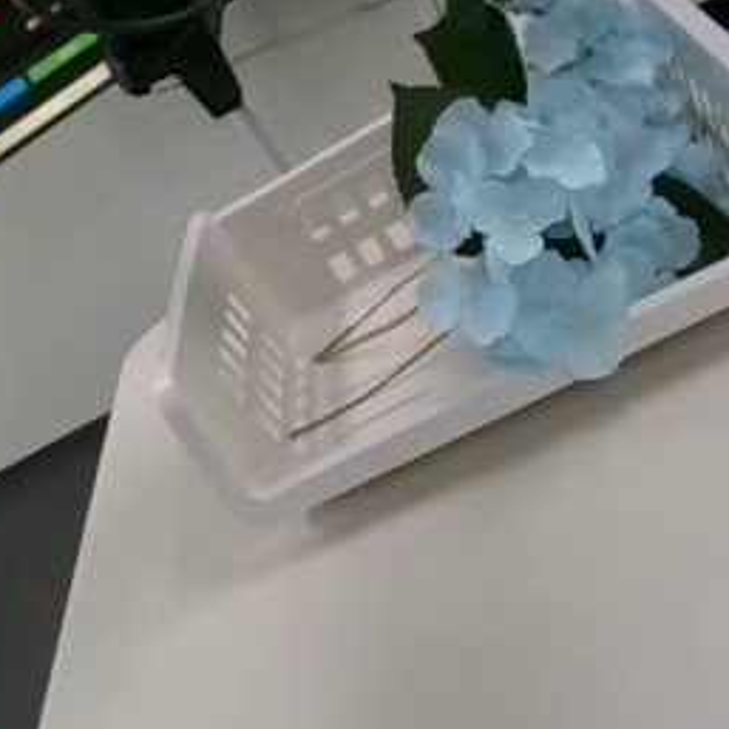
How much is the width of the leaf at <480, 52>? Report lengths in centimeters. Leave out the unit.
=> 4.4
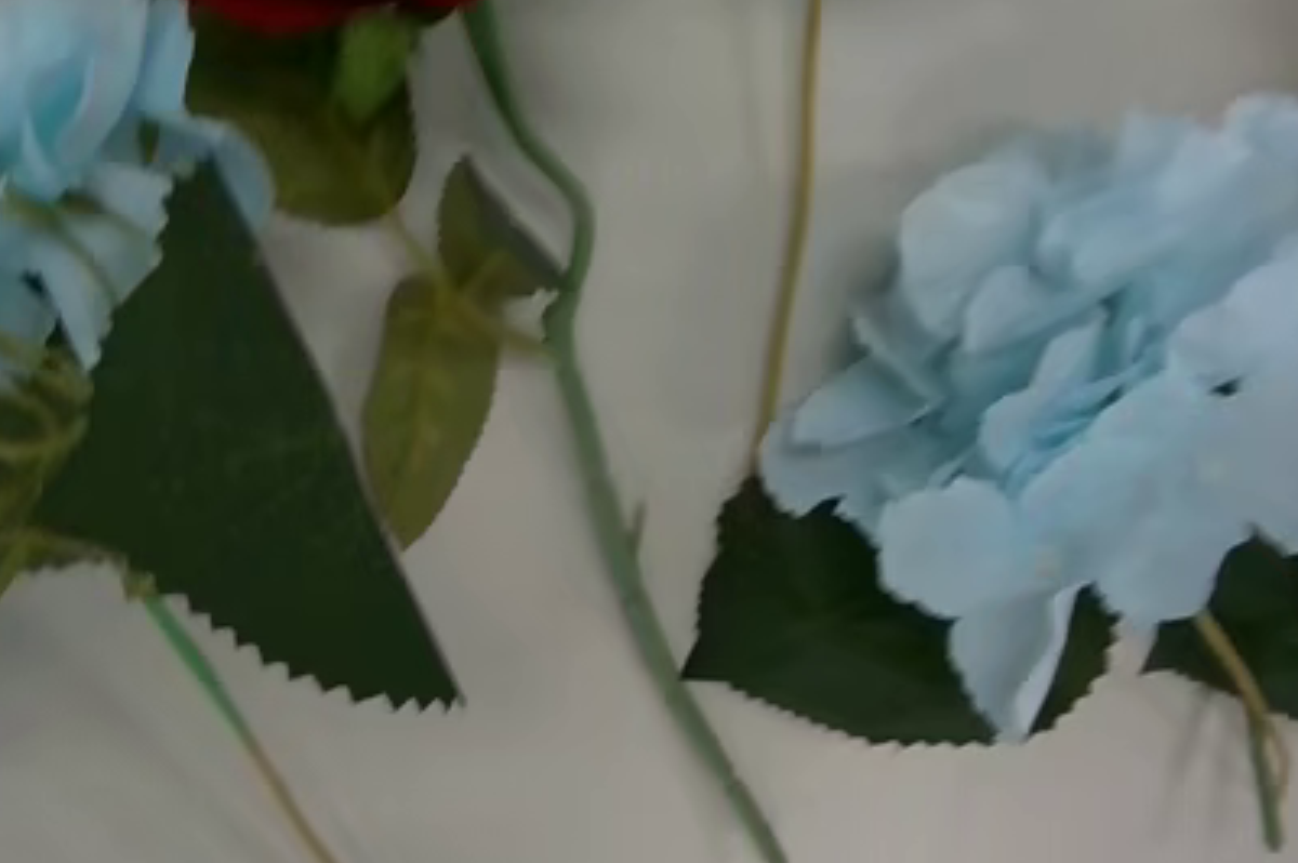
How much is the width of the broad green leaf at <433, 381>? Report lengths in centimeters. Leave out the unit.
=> 2.6
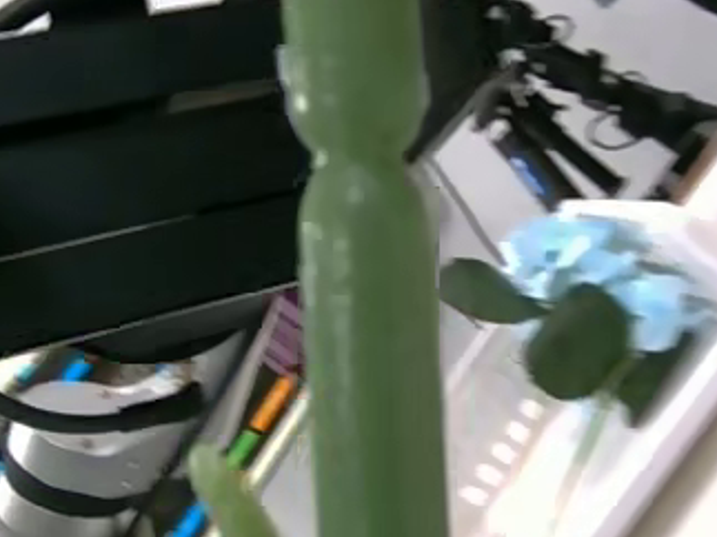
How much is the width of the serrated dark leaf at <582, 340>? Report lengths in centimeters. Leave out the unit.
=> 8.6
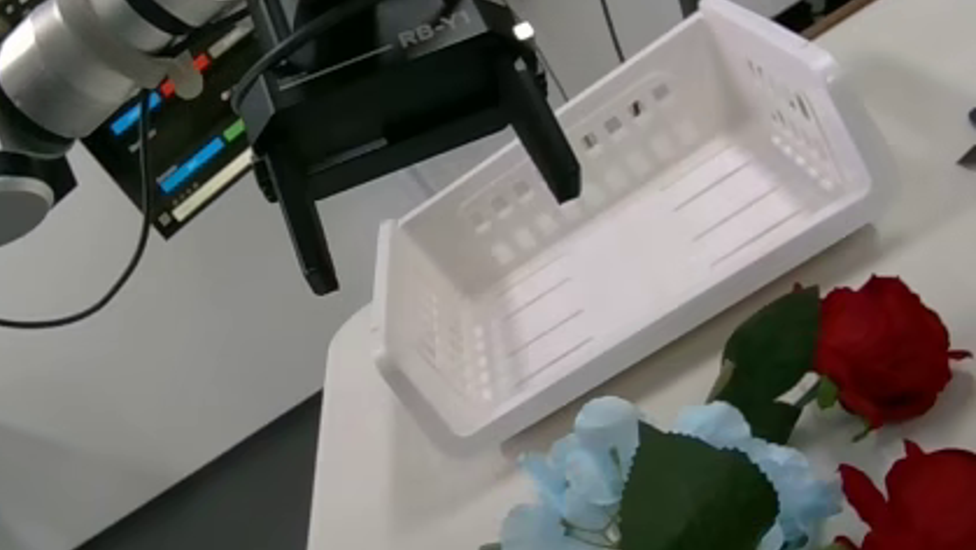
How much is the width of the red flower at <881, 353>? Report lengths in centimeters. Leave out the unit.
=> 7.4
